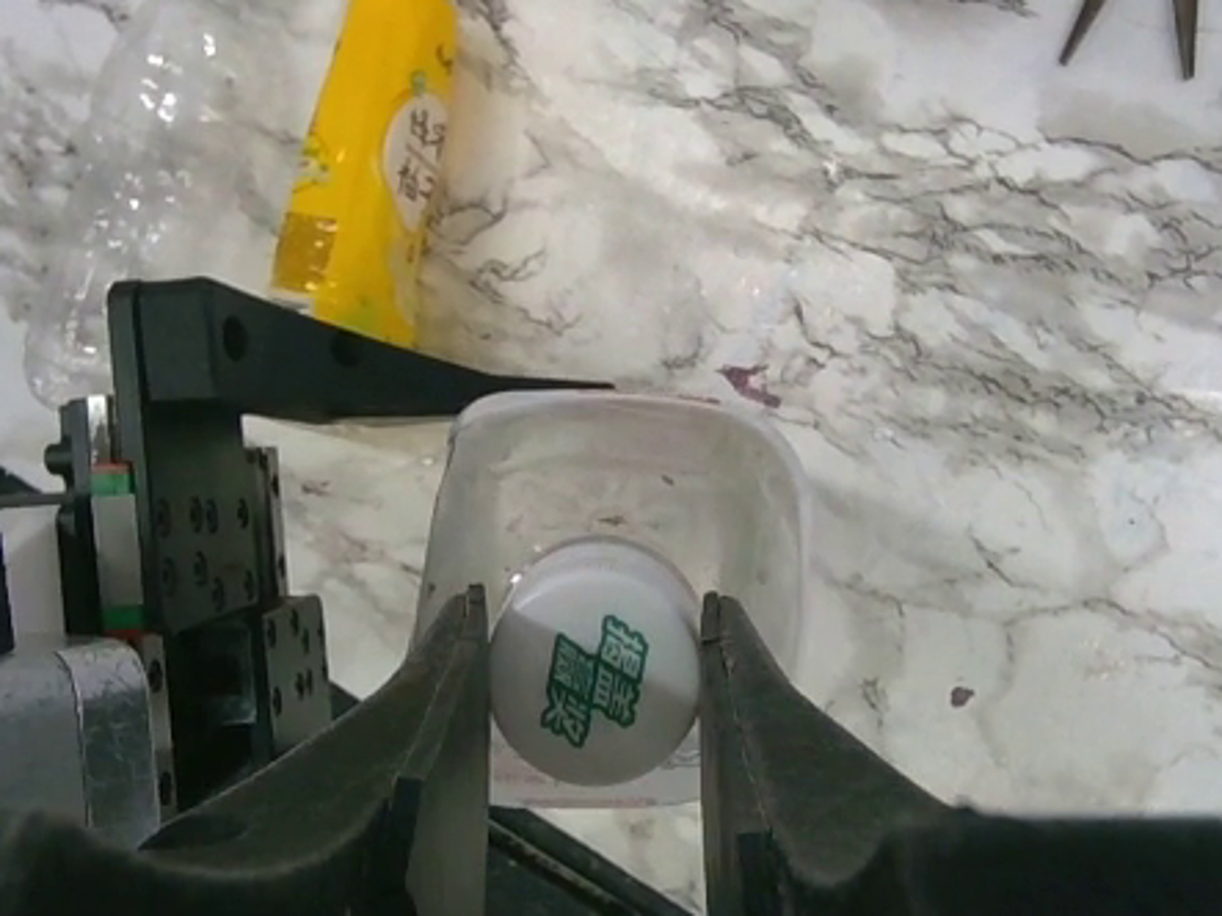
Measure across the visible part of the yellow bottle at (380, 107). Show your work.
True size ≈ 5.1 cm
Endpoints: (321, 98), (449, 118)
Size in pixels = √((449 - 321)² + (118 - 98)²) = 130 px
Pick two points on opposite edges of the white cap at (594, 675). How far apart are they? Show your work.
True size ≈ 3.1 cm
Endpoints: (594, 539), (594, 784)
Size in pixels = 784 - 539 = 245 px
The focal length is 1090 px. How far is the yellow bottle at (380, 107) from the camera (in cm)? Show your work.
Depth = focal length × true size / size in pixels = 1090 × 5.1 / 130 = 42.8 cm
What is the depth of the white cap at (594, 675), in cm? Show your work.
Depth = focal length × true size / size in pixels = 1090 × 3.1 / 245 = 13.8 cm
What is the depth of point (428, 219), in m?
0.46
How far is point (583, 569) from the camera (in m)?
0.14
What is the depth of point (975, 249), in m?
0.41
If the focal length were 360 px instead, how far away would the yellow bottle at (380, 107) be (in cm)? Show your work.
Depth = focal length × true size / size in pixels = 360 × 5.1 / 130 = 14.1 cm
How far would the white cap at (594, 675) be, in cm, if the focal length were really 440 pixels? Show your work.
Depth = focal length × true size / size in pixels = 440 × 3.1 / 245 = 5.6 cm
